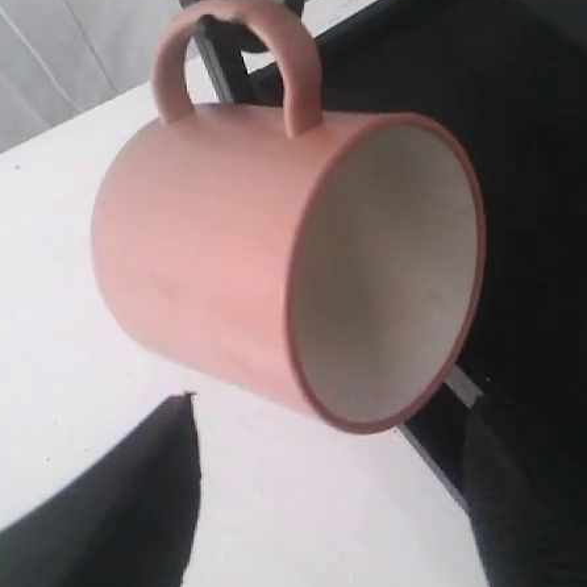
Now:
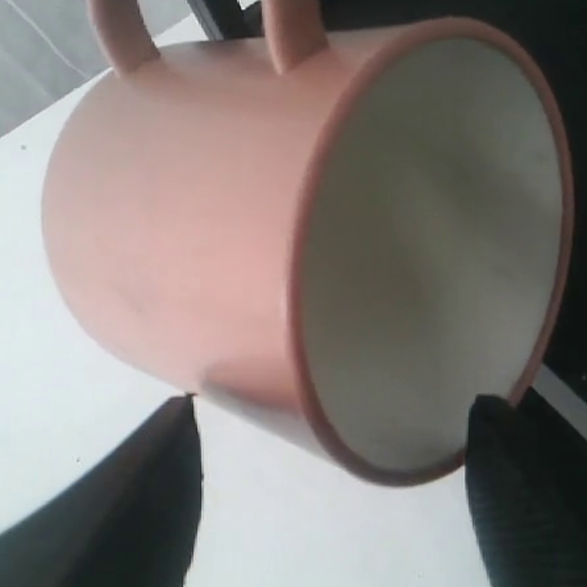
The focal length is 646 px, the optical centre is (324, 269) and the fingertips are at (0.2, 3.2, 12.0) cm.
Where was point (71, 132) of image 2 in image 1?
[124, 162]
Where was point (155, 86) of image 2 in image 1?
[192, 135]
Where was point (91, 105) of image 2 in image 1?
[141, 143]
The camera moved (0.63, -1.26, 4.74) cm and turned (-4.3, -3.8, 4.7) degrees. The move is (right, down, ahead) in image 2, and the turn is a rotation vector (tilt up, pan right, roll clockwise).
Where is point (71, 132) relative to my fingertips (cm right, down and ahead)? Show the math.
In image 1: (124, 162)
Lens distortion: small
With the camera's turn undone = (124, 162) rotated by (4.3, 3.8, -4.7) degrees = (158, 129)
Shift in x = 158 − 71 = 87 px
Pixels from centre = 158 − 324 = -166 px
Depth = (focal length × move right − pixels from centre × move ahead) / shift = (646 × 0.63 − (-166) × 4.74) / 87 = (406.98 − (-786.84)) / 87 = 1193.82 / 87 = 13.7 cm
Right of the camera = (x − centre x) × depth / focal length = (71 − 324) × 13.7 / 646 = -5.4 cm
Down from the camera = (y − centre y) × depth / focal length = (132 − 269) × 13.7 / 646 = -2.9 cm
From the fingertips = (right, down, depth) − fingertips = (-5.4, -2.9, 13.7) − (0.2, 3.2, 12.0) = (-5.6, -6.1, 1.7) cm
Is that point where the fingertips would close? no
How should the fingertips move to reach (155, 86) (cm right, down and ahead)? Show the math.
In image 1: (192, 135)
Lens distortion: small
With the camera's turn undone = (192, 135) rotated by (4.3, 3.8, -4.7) degrees = (222, 95)
Shift in x = 222 − 155 = 67 px
Pixels from centre = 222 − 324 = -102 px
Depth = (focal length × move right − pixels from centre × move ahead) / shift = (646 × 0.63 − (-102) × 4.74) / 67 = (406.98 − (-483.48)) / 67 = 890.46 / 67 = 13.3 cm
Right of the camera = (x − centre x) × depth / focal length = (155 − 324) × 13.3 / 646 = -3.5 cm
Down from the camera = (y − centre y) × depth / focal length = (86 − 269) × 13.3 / 646 = -3.8 cm
From the fingertips = (right, down, depth) − fingertips = (-3.5, -3.8, 13.3) − (0.2, 3.2, 12.0) = (-3.7, -7.0, 1.3) cm
Is that point where the fingertips would close? no
